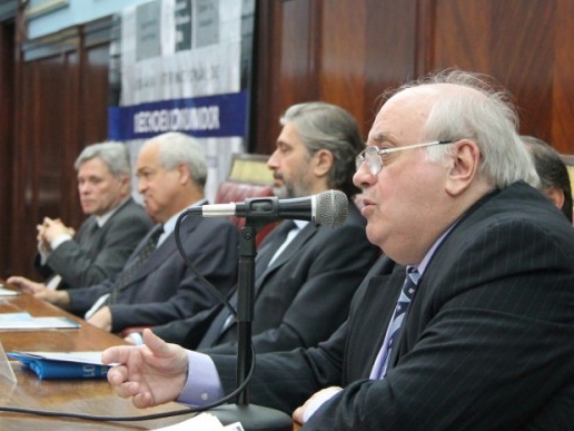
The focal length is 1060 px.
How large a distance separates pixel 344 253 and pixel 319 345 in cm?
56

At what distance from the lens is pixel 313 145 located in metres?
3.10

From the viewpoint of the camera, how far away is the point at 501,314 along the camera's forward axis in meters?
1.48

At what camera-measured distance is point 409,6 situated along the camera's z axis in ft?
12.4

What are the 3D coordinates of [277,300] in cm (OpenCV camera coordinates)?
(-3, 23, 288)

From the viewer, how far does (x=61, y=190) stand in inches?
291

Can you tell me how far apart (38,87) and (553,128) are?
547 centimetres

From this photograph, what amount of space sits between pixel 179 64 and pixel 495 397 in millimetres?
4109

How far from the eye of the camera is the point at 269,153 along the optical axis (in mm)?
4751

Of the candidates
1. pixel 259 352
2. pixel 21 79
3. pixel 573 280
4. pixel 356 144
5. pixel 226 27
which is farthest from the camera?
pixel 21 79

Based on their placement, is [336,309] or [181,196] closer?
[336,309]

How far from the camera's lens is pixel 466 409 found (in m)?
1.47

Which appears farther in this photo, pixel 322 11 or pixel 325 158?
pixel 322 11

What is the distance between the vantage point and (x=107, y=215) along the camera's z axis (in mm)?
4816

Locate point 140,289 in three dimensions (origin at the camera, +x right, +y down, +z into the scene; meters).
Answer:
(-0.53, 0.27, 3.89)

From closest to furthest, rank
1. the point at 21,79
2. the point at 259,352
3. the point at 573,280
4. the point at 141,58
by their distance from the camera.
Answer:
the point at 573,280 → the point at 259,352 → the point at 141,58 → the point at 21,79

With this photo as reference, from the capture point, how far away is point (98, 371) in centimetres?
212

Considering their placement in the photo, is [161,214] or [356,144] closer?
[356,144]

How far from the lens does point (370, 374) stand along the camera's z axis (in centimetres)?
188

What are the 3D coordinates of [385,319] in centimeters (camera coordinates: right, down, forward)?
(18, 19, 193)

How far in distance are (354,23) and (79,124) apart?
3287 mm

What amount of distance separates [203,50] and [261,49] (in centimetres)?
40

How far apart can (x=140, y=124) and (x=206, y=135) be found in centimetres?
88
